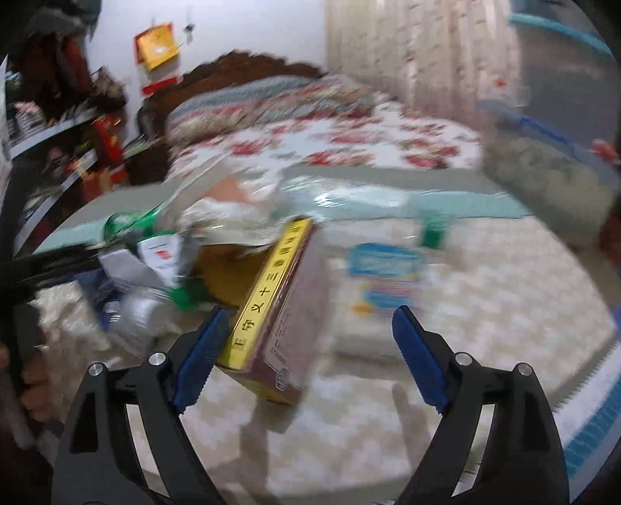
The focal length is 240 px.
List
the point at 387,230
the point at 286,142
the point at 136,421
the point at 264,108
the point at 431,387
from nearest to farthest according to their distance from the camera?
the point at 431,387 < the point at 136,421 < the point at 387,230 < the point at 286,142 < the point at 264,108

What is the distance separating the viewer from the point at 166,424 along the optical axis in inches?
1.65

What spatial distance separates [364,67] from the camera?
5.029 ft

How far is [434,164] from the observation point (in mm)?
649

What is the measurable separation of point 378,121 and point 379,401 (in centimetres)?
142.4

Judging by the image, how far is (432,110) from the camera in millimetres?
1224

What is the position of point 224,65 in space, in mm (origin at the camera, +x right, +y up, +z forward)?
(-786, 1693, 1608)

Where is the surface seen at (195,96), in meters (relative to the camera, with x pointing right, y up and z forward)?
(-0.993, 1.336, 1.590)

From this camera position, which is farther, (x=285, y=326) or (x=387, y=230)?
(x=387, y=230)

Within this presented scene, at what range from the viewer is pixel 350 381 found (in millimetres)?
149

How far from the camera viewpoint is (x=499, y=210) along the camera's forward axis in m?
0.334

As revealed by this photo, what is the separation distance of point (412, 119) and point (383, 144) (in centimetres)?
63.1

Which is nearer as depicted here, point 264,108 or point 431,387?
point 431,387

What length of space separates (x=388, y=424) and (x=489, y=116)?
69.6 centimetres

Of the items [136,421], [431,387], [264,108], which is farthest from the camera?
[264,108]

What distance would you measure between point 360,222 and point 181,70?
2.349 meters

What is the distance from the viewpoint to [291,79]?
1.757 m

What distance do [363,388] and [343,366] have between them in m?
0.022

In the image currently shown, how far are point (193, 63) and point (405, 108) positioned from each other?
187.3cm

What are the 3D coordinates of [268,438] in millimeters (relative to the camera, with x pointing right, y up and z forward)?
(-27, -118, 118)

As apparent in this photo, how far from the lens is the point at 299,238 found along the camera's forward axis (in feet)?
0.492

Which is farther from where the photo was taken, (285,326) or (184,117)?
(184,117)

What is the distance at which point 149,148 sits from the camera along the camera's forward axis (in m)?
1.415
